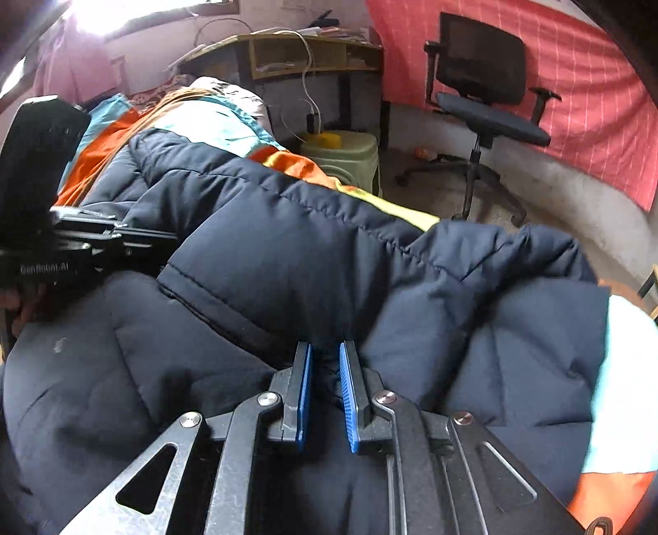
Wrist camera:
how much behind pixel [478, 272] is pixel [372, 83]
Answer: Approximately 104.8 cm.
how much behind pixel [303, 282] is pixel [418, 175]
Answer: Approximately 108.9 cm.
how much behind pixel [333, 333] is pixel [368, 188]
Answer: Approximately 62.7 cm.
